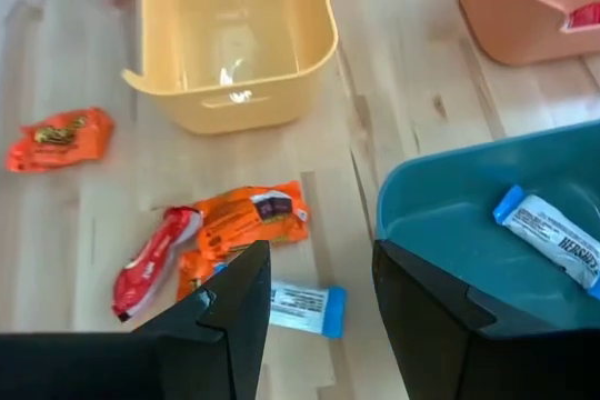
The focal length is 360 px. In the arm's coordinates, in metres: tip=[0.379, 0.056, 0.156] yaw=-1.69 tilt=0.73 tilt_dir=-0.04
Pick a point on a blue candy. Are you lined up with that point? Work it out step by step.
Blue candy: at (301, 306)
Where the gripper would land if lowered vertically: (328, 302)
Gap right in the picture ≈ -0.018 m
Gap up in the picture ≈ -0.003 m
Picture right, in the arm's axes = (cos(yaw), sin(yaw)) = (cos(-1.69), sin(-1.69)) = (-0.119, -0.993)
Picture up, in the arm's axes = (-sin(yaw), cos(yaw)) = (0.993, -0.119)
Move = gap right · picture right + gap up · picture up = -0.018 · (-0.119, -0.993) + (-0.003) · (0.993, -0.119) = (-0.001, 0.018) m
Goal = tip + move = (0.379, 0.056) + (-0.001, 0.018) = (0.378, 0.074) m
Distance to move = √((-0.001)² + 0.018²) = 0.018 m
Lined up (within 0.02 m)? 0.018 < 0.02, so yes
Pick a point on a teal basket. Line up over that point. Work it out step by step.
Teal basket: at (466, 200)
Where the gripper would land if lowered vertically: (328, 302)
Gap right in the picture ≈ 0.106 m
Gap up in the picture ≈ 0.075 m
Picture right, in the arm's axes = (cos(yaw), sin(yaw)) = (cos(-1.69), sin(-1.69)) = (-0.119, -0.993)
Picture up, in the arm's axes = (-sin(yaw), cos(yaw)) = (0.993, -0.119)
Move = gap right · picture right + gap up · picture up = 0.106 · (-0.119, -0.993) + 0.075 · (0.993, -0.119) = (0.062, -0.114) m
Goal = tip + move = (0.379, 0.056) + (0.062, -0.114) = (0.441, -0.058) m
Distance to move = √(0.062² + (-0.114)²) = 0.130 m
Lined up before moving (within 0.02 m)? 0.130 ≥ 0.02, so no
